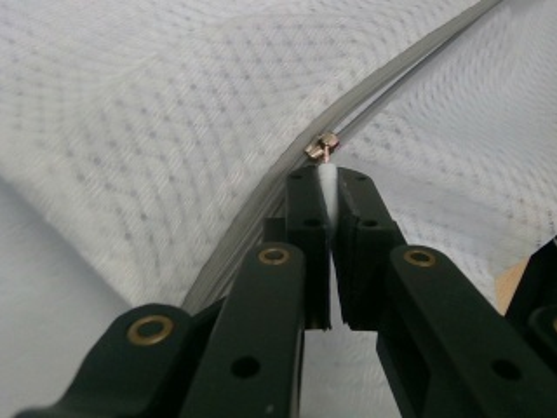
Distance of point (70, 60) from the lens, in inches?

The camera is 5.6 in from point (70, 60).

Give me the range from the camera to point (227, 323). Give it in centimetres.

6.1 cm or so.

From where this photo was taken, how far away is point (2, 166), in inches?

Around 4.9 in.

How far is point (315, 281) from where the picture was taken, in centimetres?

Around 8.7 cm.

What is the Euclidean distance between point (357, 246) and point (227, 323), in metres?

Estimated: 0.035 m.

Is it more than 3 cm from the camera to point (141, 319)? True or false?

True

